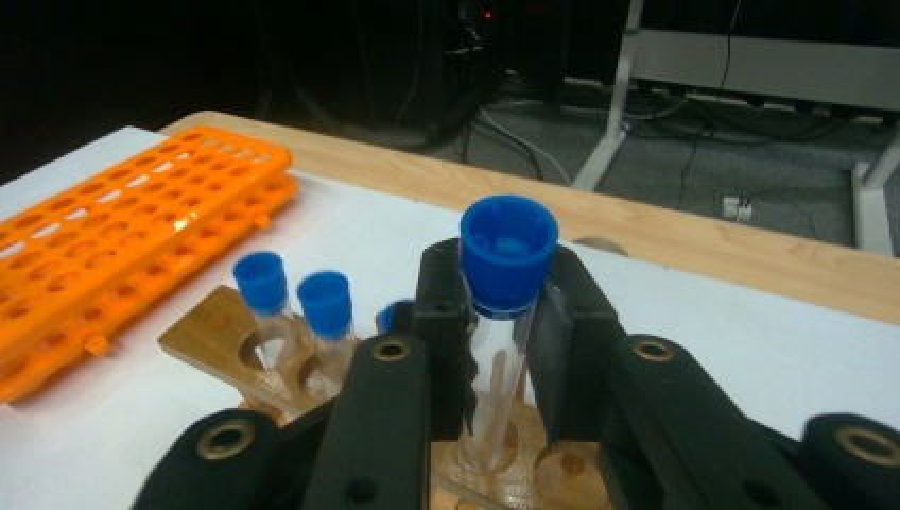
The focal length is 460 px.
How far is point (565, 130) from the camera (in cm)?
177.4
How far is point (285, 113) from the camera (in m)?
1.543
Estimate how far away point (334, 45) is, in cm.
142.1
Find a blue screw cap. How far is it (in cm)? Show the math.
Position in the image: (323, 290)
Edge pixels: (324, 273), (324, 338)
Apparent span = 338 - 273 = 65 px
Actual span: about 2.1 cm
Distance from the camera = focal length * actual span / apparent span = 460 * 2.1 / 65 = 14.9 cm
